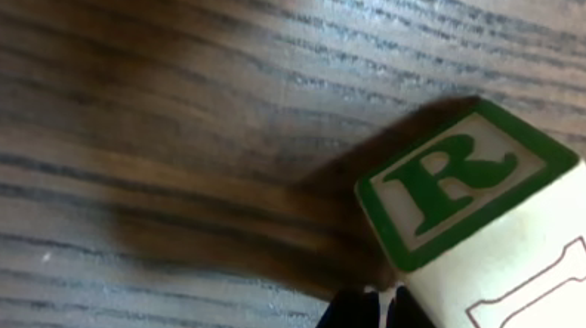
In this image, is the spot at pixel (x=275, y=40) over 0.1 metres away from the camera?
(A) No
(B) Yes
(A)
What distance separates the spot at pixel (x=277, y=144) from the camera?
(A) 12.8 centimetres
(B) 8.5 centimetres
(B)
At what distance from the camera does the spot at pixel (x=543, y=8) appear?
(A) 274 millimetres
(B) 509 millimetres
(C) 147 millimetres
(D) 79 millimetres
(D)
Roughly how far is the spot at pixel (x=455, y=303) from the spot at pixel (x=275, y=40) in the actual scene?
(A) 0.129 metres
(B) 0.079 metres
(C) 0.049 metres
(C)
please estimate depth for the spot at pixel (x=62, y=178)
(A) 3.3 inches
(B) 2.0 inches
(A)
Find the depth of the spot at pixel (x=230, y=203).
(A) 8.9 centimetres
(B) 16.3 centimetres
(A)
